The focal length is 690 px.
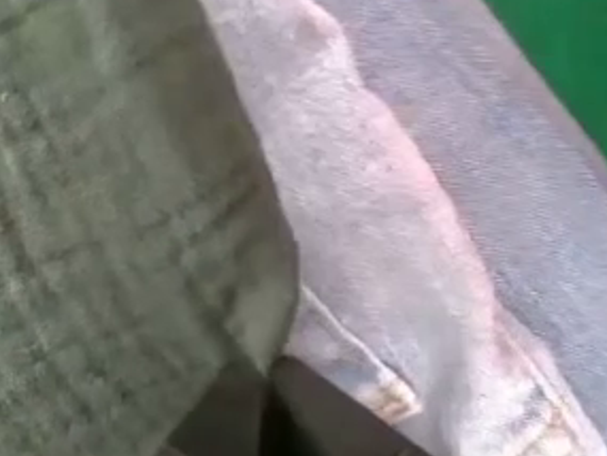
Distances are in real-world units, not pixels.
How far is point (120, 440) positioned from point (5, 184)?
0.199 feet

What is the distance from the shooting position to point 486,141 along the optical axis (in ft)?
0.519

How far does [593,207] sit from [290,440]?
0.108 metres

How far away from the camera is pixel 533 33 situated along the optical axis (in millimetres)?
186

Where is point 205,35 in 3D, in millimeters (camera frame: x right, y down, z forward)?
(-19, -36, 130)

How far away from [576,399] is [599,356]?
1.1cm

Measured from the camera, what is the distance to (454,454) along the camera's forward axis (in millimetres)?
144

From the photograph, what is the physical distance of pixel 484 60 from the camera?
15.8 cm

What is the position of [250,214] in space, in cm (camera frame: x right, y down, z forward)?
(-1.1, -0.3, 13.4)

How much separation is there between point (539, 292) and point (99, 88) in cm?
10.5

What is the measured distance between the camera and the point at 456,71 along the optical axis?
0.510 feet

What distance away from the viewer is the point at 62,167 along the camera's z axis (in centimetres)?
14.0

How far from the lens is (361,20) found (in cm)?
14.7

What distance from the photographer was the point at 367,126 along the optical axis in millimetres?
137

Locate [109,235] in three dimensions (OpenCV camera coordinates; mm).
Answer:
(-40, 1, 140)

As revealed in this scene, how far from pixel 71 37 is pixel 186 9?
0.025 meters

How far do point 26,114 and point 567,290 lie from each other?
0.406 feet

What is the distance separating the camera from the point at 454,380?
5.67 inches
